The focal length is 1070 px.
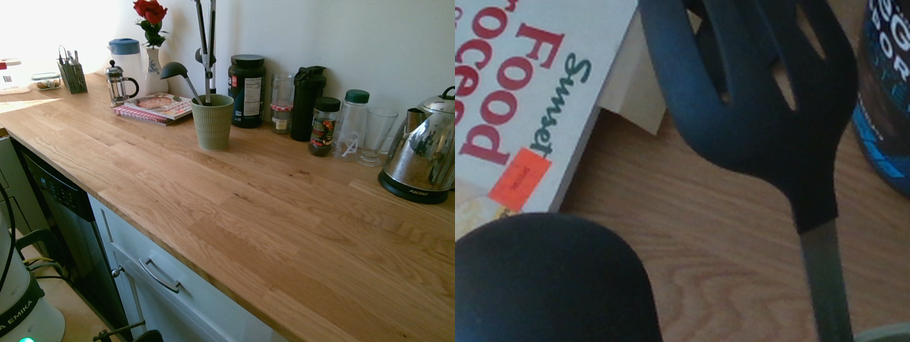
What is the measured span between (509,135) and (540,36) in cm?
5.7

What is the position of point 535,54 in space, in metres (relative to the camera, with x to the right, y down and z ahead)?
(-0.077, -0.061, 0.564)

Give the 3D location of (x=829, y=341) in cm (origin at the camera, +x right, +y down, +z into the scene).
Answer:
(5.0, 5.7, 36.7)

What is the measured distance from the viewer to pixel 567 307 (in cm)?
28.4

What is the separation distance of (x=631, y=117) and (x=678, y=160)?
0.128ft

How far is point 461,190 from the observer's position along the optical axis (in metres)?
0.542

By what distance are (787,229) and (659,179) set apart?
73mm

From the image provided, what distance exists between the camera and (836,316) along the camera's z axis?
14.15 inches

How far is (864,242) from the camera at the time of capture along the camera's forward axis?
1.827ft

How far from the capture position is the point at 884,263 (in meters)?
0.553

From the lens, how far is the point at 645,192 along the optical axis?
22.50 inches

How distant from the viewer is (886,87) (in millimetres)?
468

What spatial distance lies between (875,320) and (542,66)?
0.214 m

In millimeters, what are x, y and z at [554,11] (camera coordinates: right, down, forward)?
(-68, -85, 572)

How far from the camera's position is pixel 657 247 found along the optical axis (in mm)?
561

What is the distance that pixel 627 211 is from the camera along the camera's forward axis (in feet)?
1.865

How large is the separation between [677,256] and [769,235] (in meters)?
0.049

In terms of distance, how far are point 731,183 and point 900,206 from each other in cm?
8.9
